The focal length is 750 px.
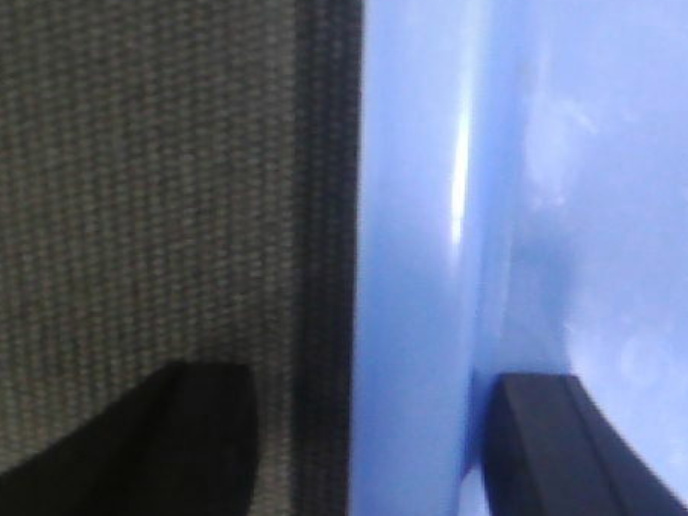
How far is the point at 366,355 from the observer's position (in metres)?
0.106

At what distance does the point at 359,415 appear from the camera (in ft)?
0.350

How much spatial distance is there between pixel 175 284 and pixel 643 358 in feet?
0.272

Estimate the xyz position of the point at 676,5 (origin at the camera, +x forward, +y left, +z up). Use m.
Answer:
(0.115, -0.051, 0.039)

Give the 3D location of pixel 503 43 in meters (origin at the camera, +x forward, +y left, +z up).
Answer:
(0.102, -0.022, 0.029)

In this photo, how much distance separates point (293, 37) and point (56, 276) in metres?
0.056

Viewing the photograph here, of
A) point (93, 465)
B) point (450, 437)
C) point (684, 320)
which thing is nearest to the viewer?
point (93, 465)

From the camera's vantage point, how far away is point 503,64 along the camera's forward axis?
104 millimetres

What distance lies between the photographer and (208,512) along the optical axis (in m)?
0.082

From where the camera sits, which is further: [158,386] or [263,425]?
[263,425]

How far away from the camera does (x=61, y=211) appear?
0.406ft

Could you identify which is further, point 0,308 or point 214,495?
point 0,308

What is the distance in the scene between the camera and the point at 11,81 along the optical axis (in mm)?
118

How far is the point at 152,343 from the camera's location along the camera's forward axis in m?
0.130

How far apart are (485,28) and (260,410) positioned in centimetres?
7.5

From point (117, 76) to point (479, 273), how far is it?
2.50 inches

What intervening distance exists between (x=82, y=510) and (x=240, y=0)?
7.6 centimetres

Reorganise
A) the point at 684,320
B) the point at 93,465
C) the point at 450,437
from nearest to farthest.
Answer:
the point at 93,465, the point at 450,437, the point at 684,320

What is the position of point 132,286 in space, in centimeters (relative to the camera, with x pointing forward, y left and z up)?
(12.7, 3.5, -0.5)

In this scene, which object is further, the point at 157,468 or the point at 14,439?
the point at 14,439

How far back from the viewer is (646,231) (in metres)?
0.127

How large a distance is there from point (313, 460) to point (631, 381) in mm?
59

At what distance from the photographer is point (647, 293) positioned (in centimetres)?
13.0
